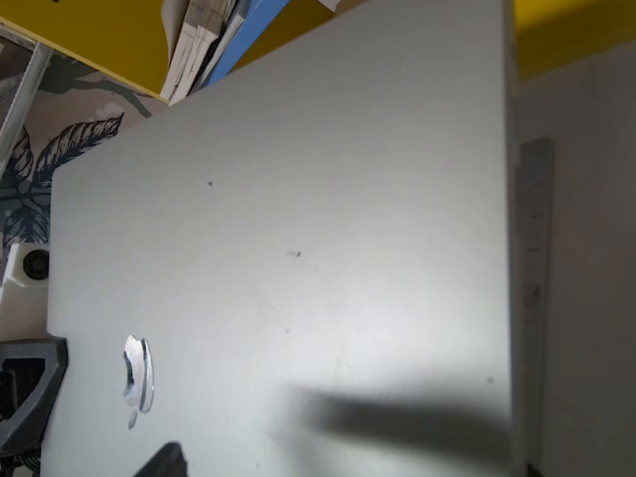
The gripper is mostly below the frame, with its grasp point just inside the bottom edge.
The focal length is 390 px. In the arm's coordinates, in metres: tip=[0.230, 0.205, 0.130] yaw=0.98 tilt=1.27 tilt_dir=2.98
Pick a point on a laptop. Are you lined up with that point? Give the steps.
Laptop: at (282, 235)
Where the gripper would land if it went straight down: (336, 463)
Gap right in the image ≈ 0.005 m, ignoring height (the point only appears left of the landing spot because of the viewpoint)
Gap up in the image ≈ 0.050 m
Image right, in the arm's axes = (cos(yaw), sin(yaw)) = (cos(0.98), sin(0.98)) = (0.557, 0.830)
Image up, in the arm's axes = (-sin(yaw), cos(yaw)) = (-0.830, 0.557)
Move = gap right · image right + gap up · image up = 0.005 · (0.557, 0.830) + 0.050 · (-0.830, 0.557) = (-0.039, 0.032) m
New position = tip + move = (0.230, 0.205) + (-0.039, 0.032) = (0.191, 0.237) m
Distance to move = √((-0.039)² + 0.032²) = 0.050 m
Lined up (within 0.02 m)? 0.050 ≥ 0.02, so no
